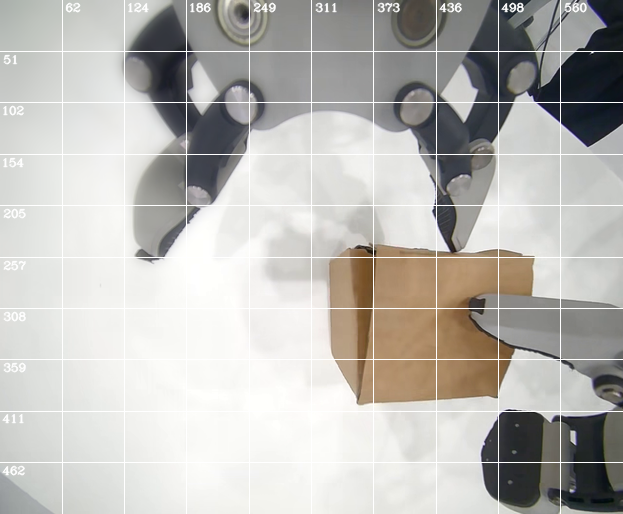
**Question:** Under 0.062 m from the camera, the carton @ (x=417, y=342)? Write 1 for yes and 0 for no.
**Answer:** 0

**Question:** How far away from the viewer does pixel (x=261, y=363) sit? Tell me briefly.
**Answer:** The range from the camera to pixel (x=261, y=363) is 0.186 m.

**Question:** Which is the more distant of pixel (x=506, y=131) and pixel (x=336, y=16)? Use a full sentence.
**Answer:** Between pixel (x=506, y=131) and pixel (x=336, y=16), the greater distance from the camera belongs to pixel (x=506, y=131).

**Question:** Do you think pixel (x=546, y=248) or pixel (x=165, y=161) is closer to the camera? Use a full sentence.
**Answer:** In the depth comparison of pixel (x=546, y=248) and pixel (x=165, y=161), the closer one is pixel (x=165, y=161).

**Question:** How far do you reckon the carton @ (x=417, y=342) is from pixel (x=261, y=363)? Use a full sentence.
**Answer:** The distance of the carton @ (x=417, y=342) from pixel (x=261, y=363) is about 0.130 m.

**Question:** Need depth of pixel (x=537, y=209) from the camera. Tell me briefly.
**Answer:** The distance between the lens and pixel (x=537, y=209) is 0.234 m.

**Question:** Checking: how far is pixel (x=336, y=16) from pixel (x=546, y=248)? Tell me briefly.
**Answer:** The distance of pixel (x=336, y=16) from pixel (x=546, y=248) is about 0.302 m.

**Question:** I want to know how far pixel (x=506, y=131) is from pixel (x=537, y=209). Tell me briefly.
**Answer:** The 3D distance between pixel (x=506, y=131) and pixel (x=537, y=209) comes to 0.091 m.

